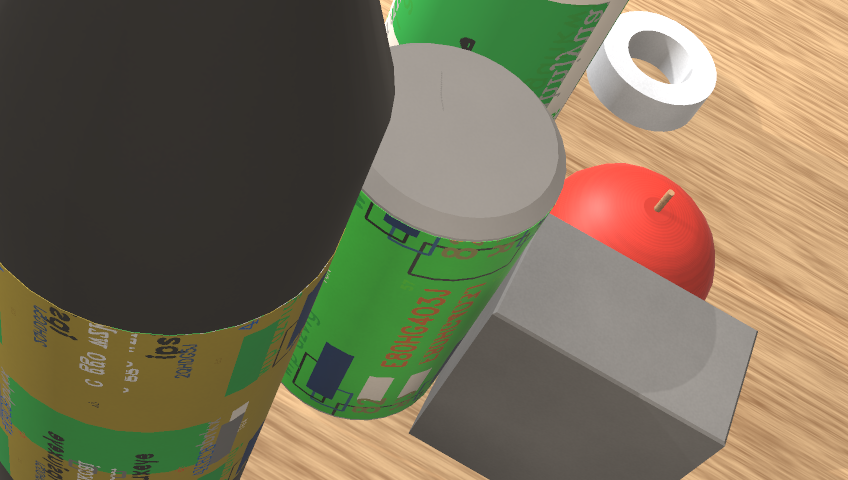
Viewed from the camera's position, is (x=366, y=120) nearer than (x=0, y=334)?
Yes

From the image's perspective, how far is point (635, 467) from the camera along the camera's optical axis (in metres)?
0.322

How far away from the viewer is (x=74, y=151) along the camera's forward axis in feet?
0.524

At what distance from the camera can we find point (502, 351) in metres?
0.308

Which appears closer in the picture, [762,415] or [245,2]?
[245,2]

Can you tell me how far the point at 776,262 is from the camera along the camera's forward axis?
46.1 centimetres

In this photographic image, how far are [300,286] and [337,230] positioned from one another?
14 millimetres

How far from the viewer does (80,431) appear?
233 mm

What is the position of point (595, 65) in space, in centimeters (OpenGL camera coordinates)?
(7.8, 7.9, -48.2)

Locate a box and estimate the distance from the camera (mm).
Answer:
(588, 371), 298 mm

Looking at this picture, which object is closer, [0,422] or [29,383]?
[29,383]

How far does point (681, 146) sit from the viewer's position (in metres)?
0.483

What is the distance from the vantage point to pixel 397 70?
28.7 centimetres

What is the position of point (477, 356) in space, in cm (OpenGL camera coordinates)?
(1.6, -3.4, -31.5)

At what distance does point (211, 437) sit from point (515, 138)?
11.1 cm

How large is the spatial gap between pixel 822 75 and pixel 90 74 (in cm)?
46.5

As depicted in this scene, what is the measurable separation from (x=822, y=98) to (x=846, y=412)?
0.176 metres

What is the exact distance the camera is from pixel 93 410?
0.732 feet
